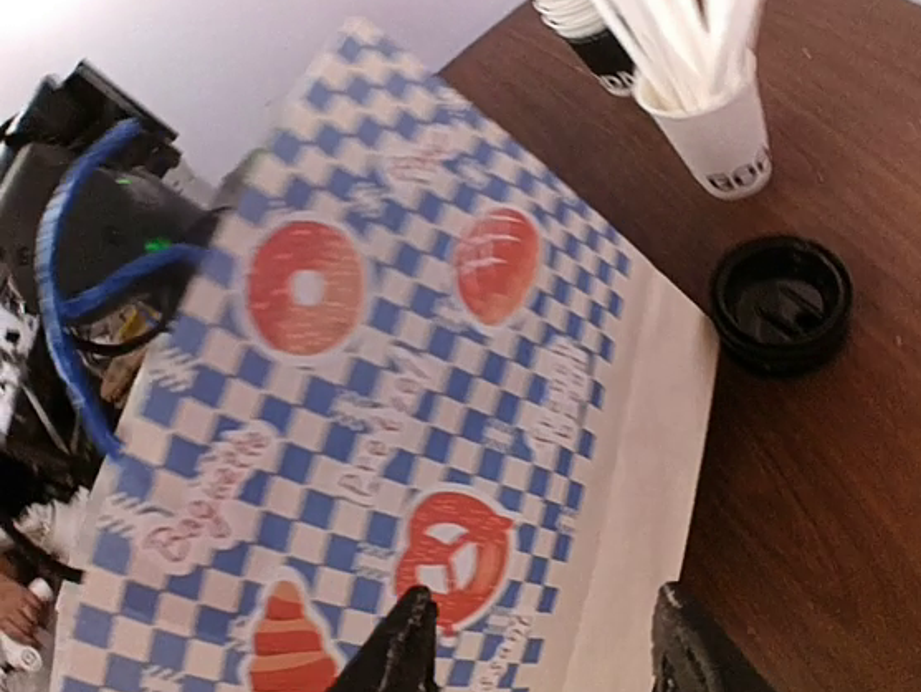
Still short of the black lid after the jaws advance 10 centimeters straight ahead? Yes
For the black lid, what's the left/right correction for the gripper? 15.2 centimeters to the right
